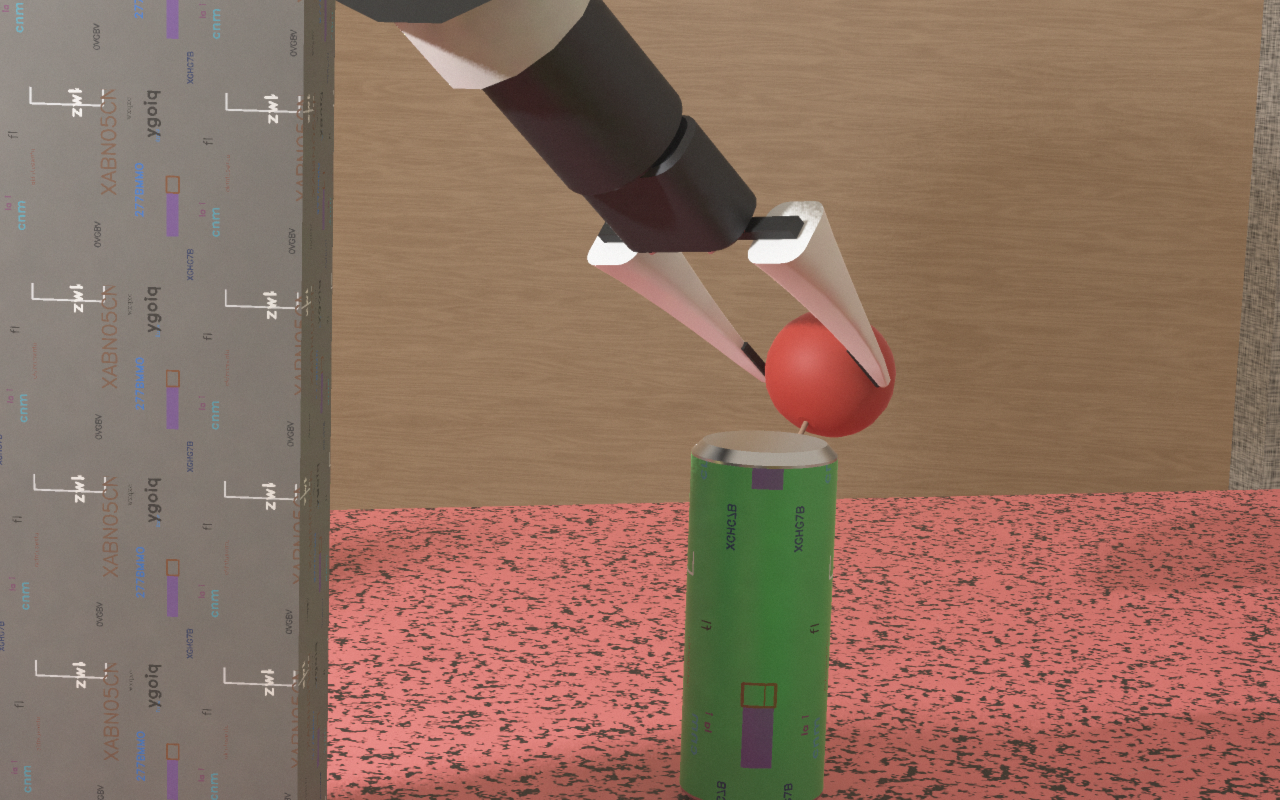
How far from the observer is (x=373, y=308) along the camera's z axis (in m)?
3.364

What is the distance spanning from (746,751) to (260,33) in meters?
0.329

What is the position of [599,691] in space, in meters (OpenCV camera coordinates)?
(-0.017, 0.124, 1.008)

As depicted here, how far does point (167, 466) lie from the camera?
677 millimetres

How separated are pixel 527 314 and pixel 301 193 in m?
2.674

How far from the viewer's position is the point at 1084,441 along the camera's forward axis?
10.692 feet

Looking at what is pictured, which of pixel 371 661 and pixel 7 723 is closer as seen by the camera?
pixel 7 723

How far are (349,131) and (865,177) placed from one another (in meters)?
0.726

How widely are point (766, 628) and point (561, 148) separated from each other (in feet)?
0.739

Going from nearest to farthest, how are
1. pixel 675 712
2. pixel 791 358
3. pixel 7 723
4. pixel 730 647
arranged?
pixel 7 723, pixel 730 647, pixel 675 712, pixel 791 358

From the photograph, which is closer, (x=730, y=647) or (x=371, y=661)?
(x=730, y=647)

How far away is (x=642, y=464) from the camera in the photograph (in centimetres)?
334.7

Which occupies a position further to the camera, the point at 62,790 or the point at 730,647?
the point at 730,647

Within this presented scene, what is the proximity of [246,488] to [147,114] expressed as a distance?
0.109m

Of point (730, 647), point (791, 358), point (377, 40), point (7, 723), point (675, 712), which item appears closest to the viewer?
point (7, 723)

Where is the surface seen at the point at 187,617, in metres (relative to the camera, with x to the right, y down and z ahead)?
(-0.131, 0.063, 0.684)

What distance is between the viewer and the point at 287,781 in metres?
0.691

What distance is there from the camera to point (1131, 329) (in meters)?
3.227

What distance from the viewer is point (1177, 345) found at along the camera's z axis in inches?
126.85

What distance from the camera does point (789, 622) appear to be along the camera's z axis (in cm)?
84.1

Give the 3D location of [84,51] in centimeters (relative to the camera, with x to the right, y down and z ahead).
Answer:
(-15.5, -9.7, 65.9)

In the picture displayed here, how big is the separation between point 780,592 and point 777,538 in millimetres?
20

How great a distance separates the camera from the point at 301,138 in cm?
66.1
